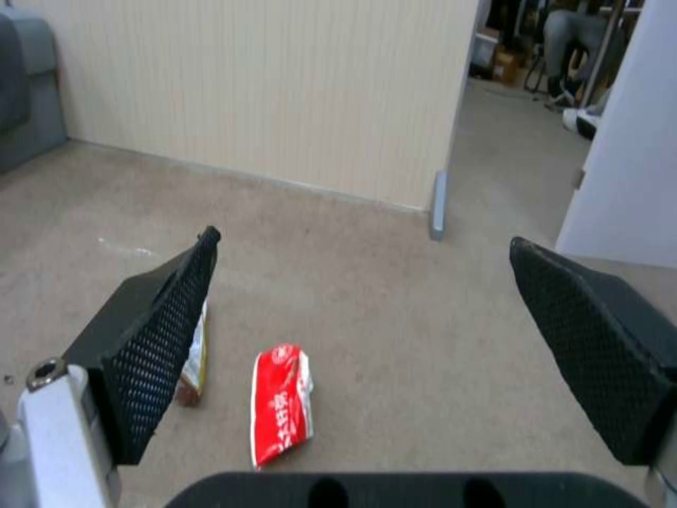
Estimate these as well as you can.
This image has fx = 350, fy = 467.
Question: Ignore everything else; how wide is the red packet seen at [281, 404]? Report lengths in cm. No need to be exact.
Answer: Around 9 cm, I'd say.

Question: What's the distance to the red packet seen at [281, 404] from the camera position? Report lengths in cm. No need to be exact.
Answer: The depth is 50 cm.

